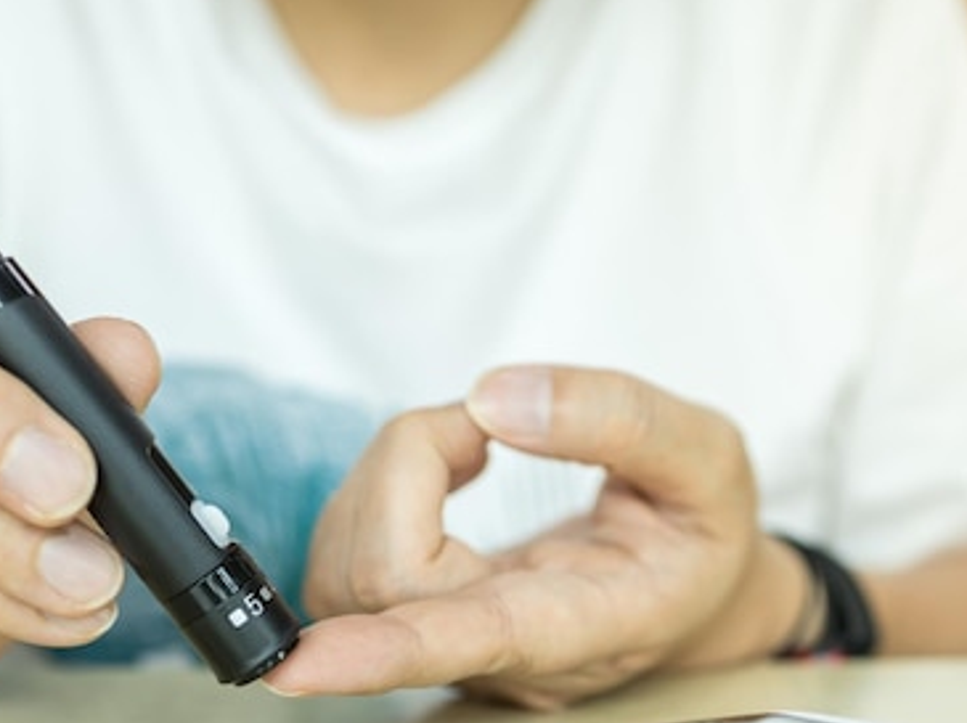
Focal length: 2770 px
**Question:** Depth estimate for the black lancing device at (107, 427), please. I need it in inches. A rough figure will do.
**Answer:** 20

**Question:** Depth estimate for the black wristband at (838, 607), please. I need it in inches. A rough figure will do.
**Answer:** 29

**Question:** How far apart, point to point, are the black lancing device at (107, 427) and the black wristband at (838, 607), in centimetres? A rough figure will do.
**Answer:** 28

